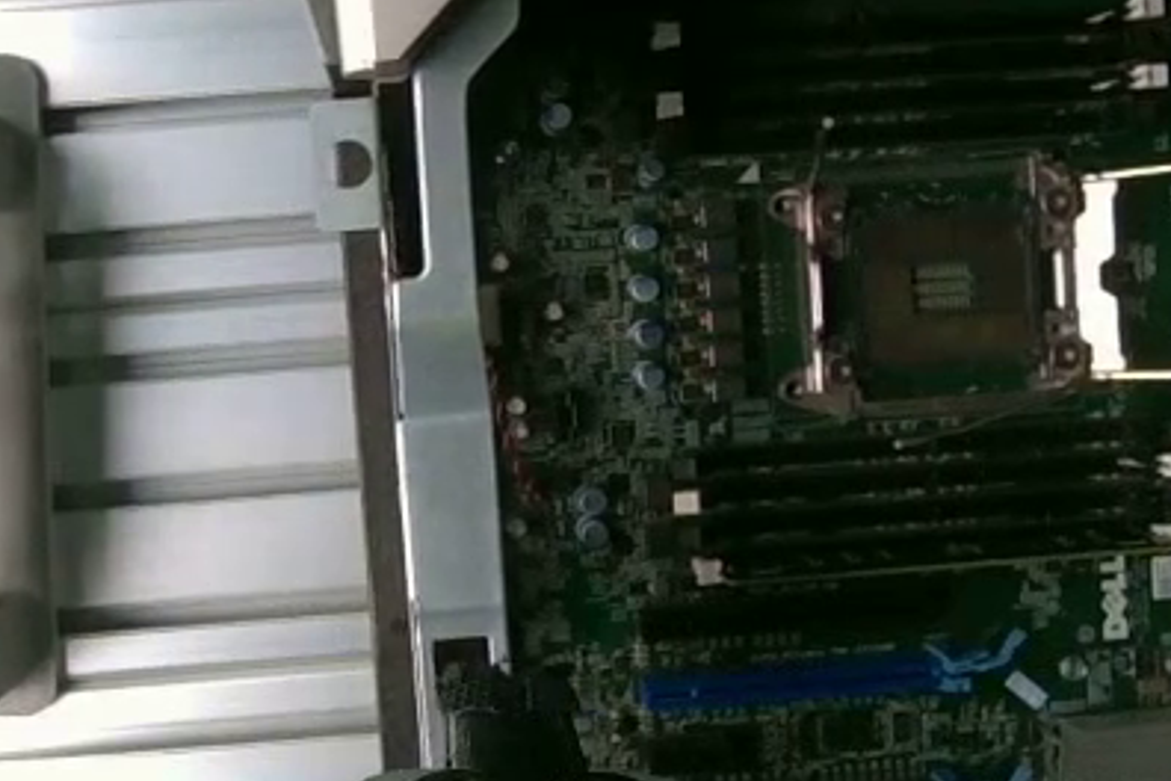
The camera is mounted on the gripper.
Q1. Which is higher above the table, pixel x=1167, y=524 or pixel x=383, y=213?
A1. pixel x=383, y=213

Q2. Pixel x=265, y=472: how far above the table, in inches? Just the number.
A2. 0

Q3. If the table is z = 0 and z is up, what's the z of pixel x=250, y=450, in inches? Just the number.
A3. 0

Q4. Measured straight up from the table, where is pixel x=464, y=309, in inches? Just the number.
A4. 6

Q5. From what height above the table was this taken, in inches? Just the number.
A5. 14

